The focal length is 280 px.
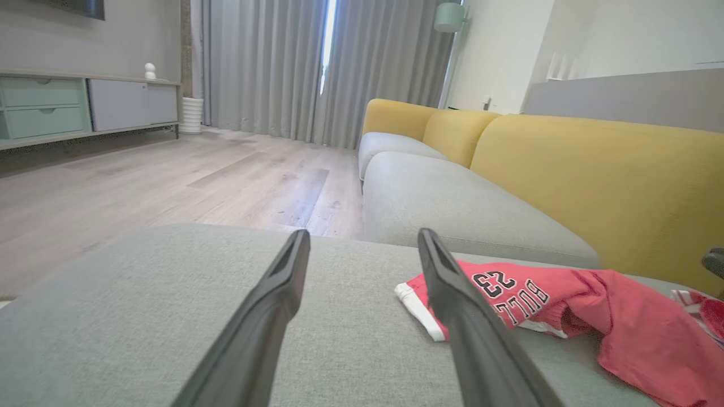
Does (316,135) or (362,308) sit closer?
(362,308)

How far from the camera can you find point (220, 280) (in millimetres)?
300

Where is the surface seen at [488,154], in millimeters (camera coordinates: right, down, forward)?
(671, -325, 1459)

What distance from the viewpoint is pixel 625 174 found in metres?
0.704

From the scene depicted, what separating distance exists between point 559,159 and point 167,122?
279.5cm

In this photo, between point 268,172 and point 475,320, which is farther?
point 268,172

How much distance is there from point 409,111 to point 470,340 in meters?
2.859

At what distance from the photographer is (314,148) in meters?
3.246

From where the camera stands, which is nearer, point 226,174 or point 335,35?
point 226,174

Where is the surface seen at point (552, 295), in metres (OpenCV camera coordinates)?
(0.182, 0.076, 0.259)

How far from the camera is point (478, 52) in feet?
8.123

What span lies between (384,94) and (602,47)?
7.530 feet

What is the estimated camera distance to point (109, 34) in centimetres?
197.3

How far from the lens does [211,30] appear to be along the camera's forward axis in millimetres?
3125

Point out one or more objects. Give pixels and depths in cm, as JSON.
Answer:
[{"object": "wooden floor", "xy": [170, 175], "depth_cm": 162.8}, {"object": "yellow backrest", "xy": [594, 170], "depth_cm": 80.2}, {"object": "grey sofa seat", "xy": [452, 198], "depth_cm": 80.9}]

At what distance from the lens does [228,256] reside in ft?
1.153

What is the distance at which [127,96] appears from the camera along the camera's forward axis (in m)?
1.857

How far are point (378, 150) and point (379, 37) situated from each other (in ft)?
7.266
